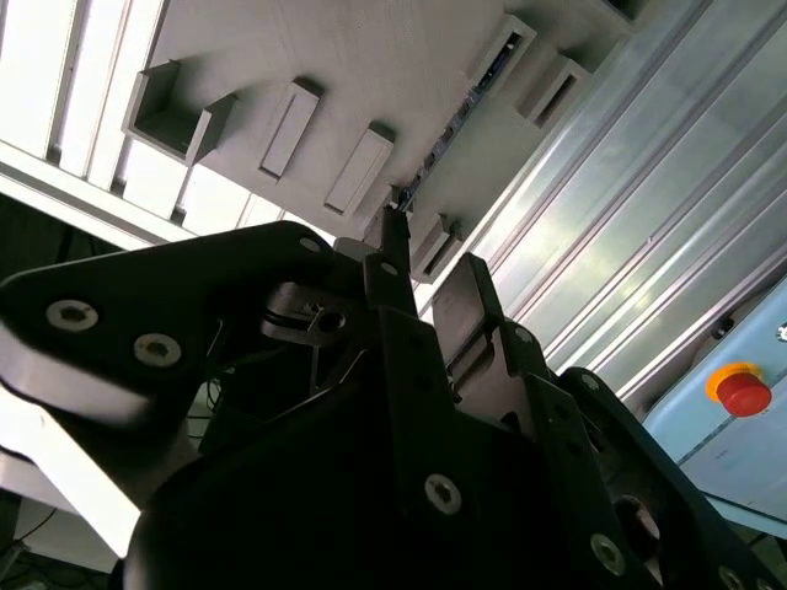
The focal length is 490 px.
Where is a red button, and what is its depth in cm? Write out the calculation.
Position in the image: (744, 393)
Edges: (728, 410), (758, 380)
Size in pixels = sqrt((758 - 728)**2 + (410 - 380)**2) = 42 px
Real size ~ 2.7 cm
Depth = focal length * real size / size in pixels = 490 * 2.7 / 42 = 31.5 cm
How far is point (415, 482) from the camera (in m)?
0.065
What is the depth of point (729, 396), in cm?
32.0
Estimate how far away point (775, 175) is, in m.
0.292
